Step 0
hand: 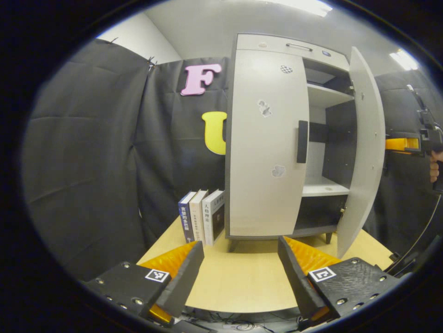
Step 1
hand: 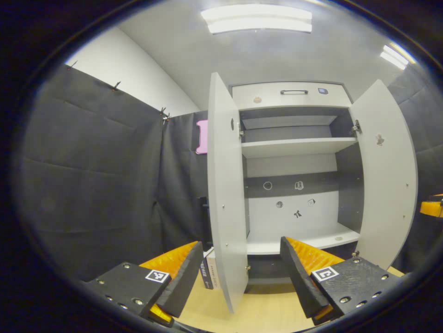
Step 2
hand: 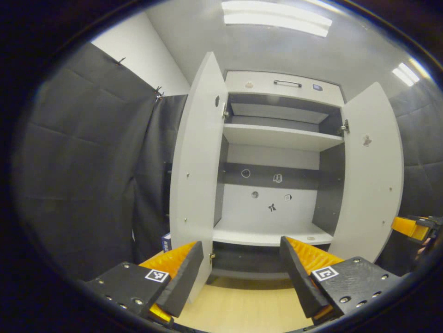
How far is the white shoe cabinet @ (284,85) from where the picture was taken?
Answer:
20.2 inches
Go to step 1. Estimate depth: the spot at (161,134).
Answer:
43.6 inches
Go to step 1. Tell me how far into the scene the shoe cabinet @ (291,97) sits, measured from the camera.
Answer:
20.5 inches
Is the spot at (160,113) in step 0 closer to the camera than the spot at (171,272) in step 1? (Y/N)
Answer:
N
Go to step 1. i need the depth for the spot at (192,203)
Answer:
35.9 inches
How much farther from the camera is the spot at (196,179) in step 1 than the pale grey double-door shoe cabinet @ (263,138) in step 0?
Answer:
22.3 inches
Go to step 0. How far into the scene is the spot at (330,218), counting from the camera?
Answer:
16.5 inches
